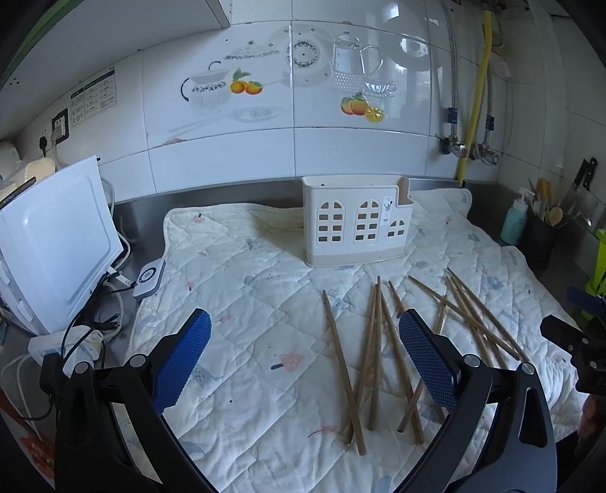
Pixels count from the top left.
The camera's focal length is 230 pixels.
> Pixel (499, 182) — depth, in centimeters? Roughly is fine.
54 cm
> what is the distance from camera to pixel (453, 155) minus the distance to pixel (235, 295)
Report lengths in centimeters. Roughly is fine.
16 cm
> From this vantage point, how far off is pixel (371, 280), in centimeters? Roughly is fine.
36 cm
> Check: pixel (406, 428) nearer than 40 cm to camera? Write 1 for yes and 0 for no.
1
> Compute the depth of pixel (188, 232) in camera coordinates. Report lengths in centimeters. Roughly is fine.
47 cm
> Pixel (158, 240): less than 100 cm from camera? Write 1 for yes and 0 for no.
1
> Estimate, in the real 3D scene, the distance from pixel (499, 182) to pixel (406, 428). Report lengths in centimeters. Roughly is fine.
76 cm
